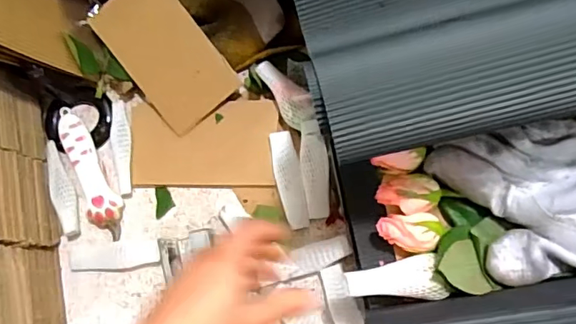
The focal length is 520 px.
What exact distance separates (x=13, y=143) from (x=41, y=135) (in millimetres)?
43

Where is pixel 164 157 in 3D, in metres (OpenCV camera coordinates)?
(-0.118, -0.004, 0.496)

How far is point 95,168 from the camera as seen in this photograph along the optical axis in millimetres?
496

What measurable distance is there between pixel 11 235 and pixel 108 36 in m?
0.197

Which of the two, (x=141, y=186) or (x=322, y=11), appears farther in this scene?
(x=141, y=186)

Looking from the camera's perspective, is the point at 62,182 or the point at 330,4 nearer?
the point at 330,4

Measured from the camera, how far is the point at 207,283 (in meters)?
0.326

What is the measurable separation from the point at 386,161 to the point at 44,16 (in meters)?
0.322

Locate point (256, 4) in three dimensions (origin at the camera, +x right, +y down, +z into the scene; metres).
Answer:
(-0.028, -0.144, 0.482)

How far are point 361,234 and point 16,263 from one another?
28.9 centimetres

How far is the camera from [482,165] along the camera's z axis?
0.373 m

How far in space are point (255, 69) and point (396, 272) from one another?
0.224 meters

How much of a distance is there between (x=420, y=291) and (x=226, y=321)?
136 mm

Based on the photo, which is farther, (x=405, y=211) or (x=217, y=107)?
(x=217, y=107)

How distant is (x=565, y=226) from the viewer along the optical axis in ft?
1.148

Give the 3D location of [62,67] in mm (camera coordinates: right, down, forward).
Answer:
(-202, -85, 471)

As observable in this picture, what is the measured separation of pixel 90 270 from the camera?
1.627ft

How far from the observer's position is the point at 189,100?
491 mm

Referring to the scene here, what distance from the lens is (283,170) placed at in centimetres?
46.9

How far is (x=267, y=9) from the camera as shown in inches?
18.90

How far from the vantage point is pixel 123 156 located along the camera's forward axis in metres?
0.498
